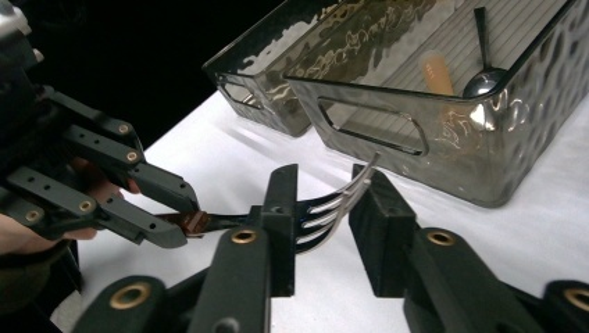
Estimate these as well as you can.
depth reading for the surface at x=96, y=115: 184 millimeters.
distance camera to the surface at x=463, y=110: 124 millimeters.
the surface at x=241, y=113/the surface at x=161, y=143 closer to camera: The surface at x=241, y=113.
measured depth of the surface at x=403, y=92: 143 millimeters.
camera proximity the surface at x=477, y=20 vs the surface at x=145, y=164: The surface at x=145, y=164.
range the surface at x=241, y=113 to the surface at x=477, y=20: 275 millimeters.
